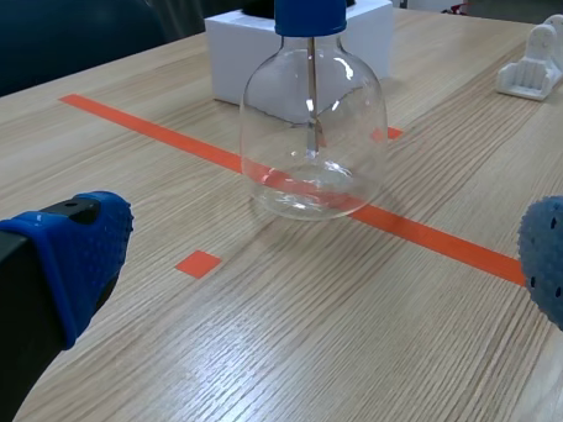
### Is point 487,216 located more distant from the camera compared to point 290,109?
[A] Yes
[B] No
[A]

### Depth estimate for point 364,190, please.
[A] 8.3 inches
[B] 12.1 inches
[B]

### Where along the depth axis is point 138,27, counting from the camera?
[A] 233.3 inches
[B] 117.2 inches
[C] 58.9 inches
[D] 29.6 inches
[D]

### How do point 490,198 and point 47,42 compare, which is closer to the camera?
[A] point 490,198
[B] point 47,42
[A]

